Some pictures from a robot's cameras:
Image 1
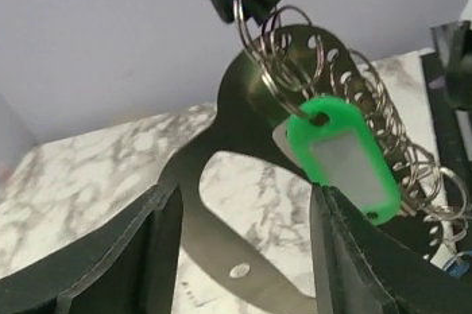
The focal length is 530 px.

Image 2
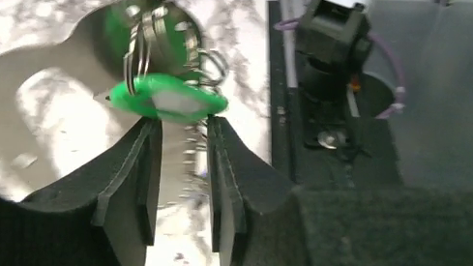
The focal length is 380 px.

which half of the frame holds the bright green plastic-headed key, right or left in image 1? right
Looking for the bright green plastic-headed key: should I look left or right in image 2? left
